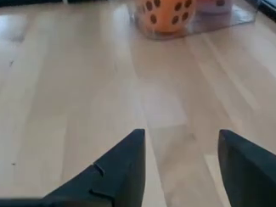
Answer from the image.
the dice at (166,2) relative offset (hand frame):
left by 0.0 cm / up by 4.0 cm / forward by 37.7 cm
